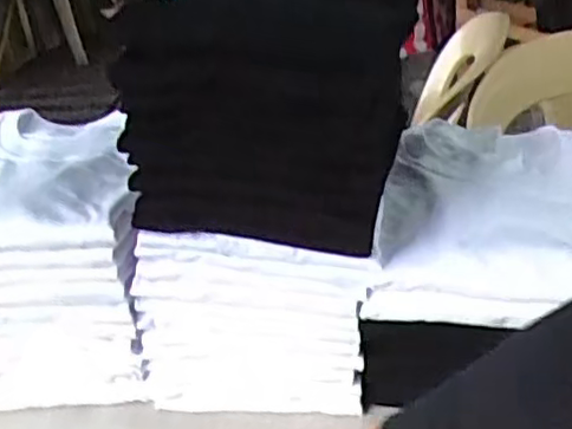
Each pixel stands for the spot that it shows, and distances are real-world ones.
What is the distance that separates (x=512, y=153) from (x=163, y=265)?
40.0 cm

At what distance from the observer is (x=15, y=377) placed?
29.48 inches

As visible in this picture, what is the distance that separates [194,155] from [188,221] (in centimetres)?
5.9

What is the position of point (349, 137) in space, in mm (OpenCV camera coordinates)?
(49, -60, 581)

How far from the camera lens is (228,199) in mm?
604

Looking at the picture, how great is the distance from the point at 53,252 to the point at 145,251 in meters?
0.080

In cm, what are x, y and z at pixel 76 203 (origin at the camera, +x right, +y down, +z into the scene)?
(-18.7, -1.0, 67.4)

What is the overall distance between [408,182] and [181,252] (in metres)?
0.238

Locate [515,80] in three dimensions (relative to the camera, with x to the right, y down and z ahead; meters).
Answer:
(0.386, -0.224, 1.243)

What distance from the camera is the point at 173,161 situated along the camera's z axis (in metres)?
0.597

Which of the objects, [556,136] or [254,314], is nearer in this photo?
[254,314]

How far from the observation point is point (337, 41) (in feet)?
2.111

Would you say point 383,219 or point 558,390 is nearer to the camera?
point 558,390

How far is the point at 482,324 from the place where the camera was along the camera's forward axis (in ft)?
2.014

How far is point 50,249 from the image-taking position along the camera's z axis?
2.133 ft

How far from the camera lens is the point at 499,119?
1.332 metres

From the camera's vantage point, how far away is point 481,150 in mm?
794

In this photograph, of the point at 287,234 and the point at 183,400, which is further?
the point at 183,400

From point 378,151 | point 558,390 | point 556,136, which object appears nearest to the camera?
point 558,390

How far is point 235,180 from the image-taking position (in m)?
0.597

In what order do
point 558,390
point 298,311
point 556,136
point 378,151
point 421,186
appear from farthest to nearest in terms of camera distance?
point 556,136 > point 421,186 > point 298,311 > point 378,151 > point 558,390

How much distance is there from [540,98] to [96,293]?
89.6 centimetres

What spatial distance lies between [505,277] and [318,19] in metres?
0.273
